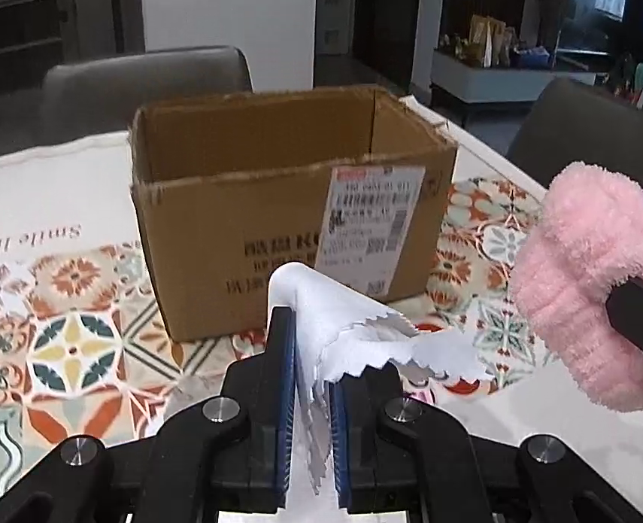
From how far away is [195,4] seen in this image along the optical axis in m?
1.255

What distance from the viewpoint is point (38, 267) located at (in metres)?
0.419

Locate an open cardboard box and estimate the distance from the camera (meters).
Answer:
(285, 205), 0.304 meters

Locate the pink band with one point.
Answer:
[593, 280]

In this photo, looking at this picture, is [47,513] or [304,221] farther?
[304,221]

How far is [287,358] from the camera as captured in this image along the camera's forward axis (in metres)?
0.102

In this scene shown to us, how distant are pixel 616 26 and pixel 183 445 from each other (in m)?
4.026

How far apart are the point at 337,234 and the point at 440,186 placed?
0.286 feet

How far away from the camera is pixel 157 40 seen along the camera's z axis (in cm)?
128.5

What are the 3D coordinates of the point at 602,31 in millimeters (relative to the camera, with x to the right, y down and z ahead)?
(2189, -1681, 2753)

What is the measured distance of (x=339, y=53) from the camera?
350.6 centimetres

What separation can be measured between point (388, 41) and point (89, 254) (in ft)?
10.193

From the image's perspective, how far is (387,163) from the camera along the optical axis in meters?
0.310

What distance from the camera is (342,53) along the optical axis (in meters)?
3.508

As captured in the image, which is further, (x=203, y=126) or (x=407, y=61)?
(x=407, y=61)

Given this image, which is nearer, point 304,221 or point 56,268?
point 304,221

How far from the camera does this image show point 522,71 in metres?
2.312

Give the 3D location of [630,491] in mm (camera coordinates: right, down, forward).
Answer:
(231, 182, 261)

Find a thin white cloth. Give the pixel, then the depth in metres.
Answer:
(354, 332), 0.102 metres

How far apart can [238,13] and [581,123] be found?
1.152 meters
